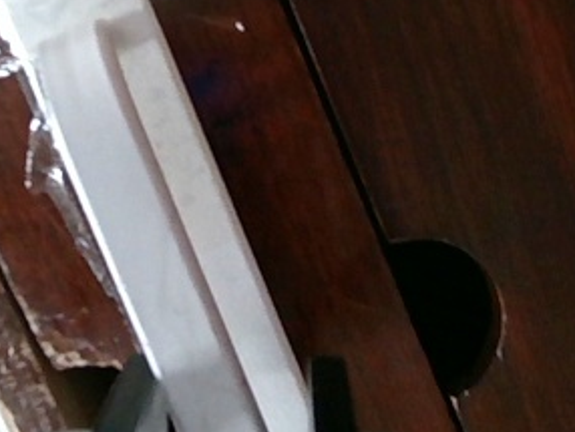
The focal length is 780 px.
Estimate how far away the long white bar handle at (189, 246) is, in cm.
15.6
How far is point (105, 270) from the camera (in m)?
0.173
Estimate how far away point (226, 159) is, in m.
0.173
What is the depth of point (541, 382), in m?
0.183
